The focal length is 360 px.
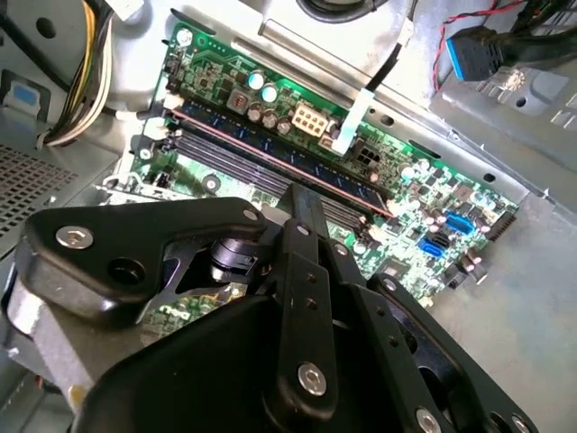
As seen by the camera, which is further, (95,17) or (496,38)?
(95,17)

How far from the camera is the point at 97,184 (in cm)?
20.2

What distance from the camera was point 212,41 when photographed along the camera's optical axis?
0.19 meters

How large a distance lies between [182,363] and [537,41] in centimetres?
16.1

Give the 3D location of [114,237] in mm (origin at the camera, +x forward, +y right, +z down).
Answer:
(75, -37, 5)

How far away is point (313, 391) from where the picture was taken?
60 mm

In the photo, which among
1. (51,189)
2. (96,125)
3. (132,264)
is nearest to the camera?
(132,264)

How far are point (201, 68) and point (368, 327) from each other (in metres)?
0.17

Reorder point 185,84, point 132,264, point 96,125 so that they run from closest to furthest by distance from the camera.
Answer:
point 132,264 → point 185,84 → point 96,125

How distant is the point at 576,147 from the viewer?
0.11 m

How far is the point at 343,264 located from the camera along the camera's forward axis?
11.5cm

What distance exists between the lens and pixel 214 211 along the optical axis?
0.349ft

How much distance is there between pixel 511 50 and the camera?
0.14 metres

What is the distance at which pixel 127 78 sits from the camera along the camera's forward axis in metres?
0.21

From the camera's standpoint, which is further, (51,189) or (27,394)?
(27,394)

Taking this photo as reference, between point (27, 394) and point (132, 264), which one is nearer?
point (132, 264)

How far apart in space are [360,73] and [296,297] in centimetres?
16.9

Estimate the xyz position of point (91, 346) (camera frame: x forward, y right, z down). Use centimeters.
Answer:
(6.2, -3.5, 2.3)

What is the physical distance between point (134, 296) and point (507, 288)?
0.24 m

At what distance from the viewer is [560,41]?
125mm

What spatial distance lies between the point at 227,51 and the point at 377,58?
8.6cm

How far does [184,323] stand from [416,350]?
23.5 centimetres

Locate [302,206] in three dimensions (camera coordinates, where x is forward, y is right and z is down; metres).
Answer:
(0.147, 0.006, -0.004)
